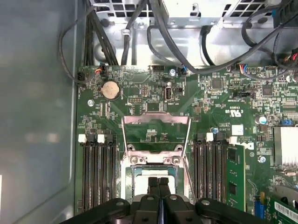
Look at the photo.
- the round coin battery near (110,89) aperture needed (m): 0.020
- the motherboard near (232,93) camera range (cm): 21.2
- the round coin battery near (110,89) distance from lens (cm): 20.9
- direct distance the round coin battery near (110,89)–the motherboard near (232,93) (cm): 14.0
